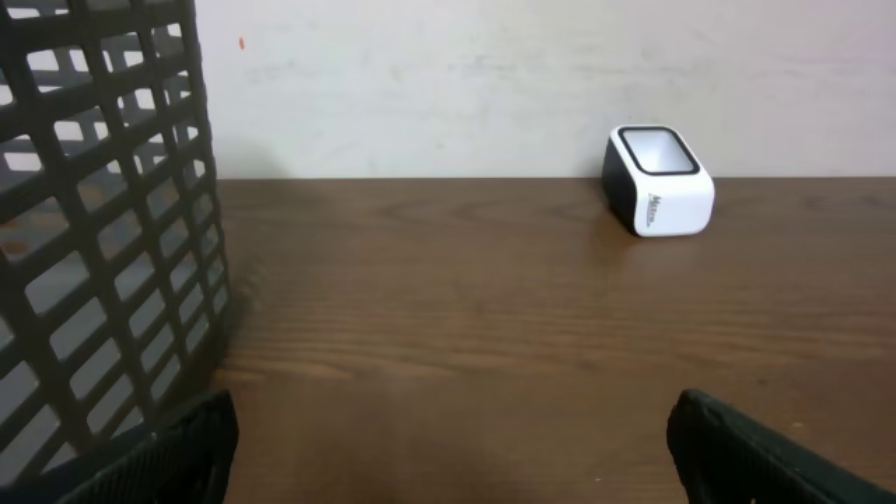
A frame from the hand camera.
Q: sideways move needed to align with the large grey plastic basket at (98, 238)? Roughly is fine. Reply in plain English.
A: I'd say 15 cm to the left.
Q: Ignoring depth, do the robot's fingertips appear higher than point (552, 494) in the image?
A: Yes.
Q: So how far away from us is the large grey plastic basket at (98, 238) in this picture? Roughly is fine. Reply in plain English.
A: I'd say 19 cm.
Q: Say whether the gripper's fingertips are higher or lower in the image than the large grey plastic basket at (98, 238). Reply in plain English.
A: In the image, the gripper's fingertips appear lower than the large grey plastic basket at (98, 238).
